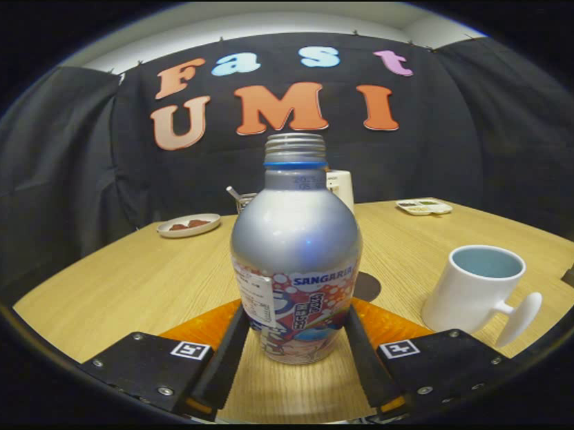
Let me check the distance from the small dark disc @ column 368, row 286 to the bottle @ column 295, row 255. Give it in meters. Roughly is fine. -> 0.19
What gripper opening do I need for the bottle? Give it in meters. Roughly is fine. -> 0.06
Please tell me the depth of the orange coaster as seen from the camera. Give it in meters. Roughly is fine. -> 0.10
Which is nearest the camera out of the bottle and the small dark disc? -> bottle
